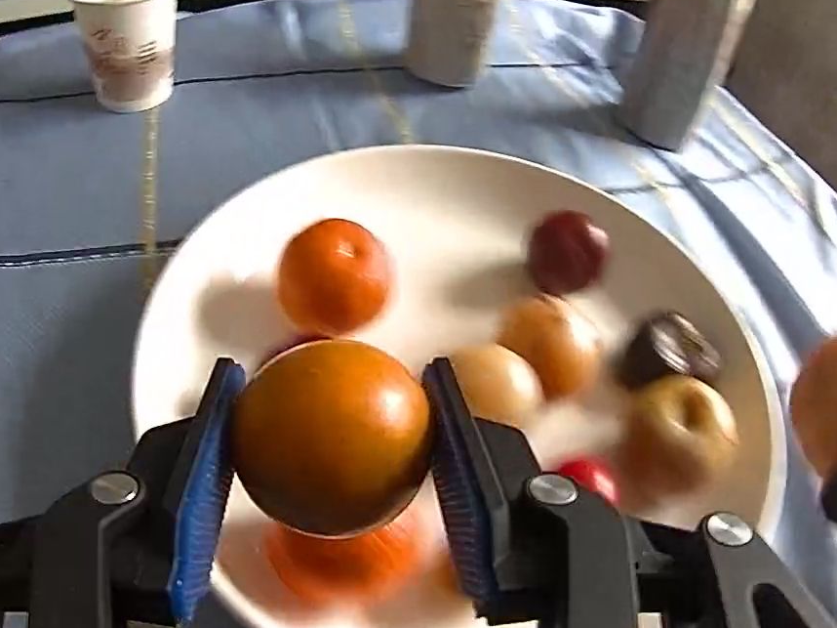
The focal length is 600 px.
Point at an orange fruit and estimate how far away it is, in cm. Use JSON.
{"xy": [337, 274], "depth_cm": 21.7}
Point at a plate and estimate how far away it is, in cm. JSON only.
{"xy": [456, 213], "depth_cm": 29.5}
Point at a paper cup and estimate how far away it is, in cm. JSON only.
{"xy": [125, 6], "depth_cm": 31.8}
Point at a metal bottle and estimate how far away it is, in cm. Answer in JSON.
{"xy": [699, 10], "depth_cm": 32.7}
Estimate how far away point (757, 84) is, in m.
1.28
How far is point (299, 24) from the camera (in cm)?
47.0
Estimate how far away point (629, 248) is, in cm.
27.0
